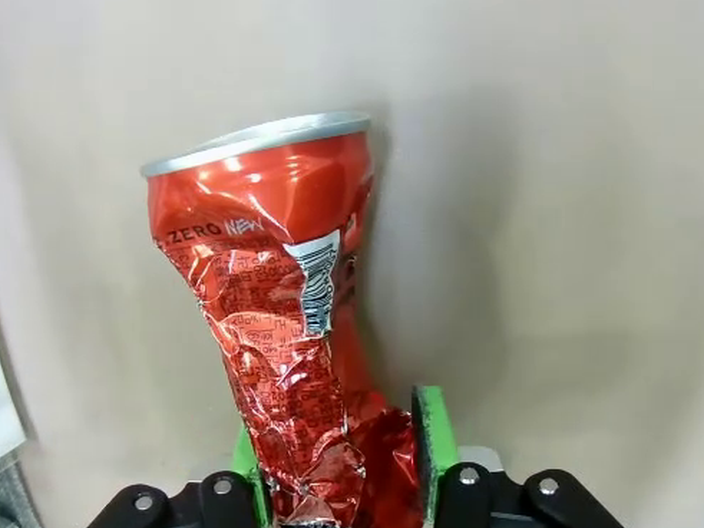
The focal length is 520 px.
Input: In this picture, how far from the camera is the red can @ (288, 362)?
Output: Approx. 10.6 centimeters.
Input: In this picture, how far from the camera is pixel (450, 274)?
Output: Approx. 14.7 centimeters.
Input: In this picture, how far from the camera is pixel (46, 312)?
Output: Approx. 16.5 centimeters.
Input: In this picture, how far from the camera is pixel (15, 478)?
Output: Approx. 18.9 centimeters.
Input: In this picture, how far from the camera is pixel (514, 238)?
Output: Approx. 14.2 centimeters.
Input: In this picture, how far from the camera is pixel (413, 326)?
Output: Approx. 15.2 centimeters.
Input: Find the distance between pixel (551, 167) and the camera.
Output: Approx. 13.5 centimeters.
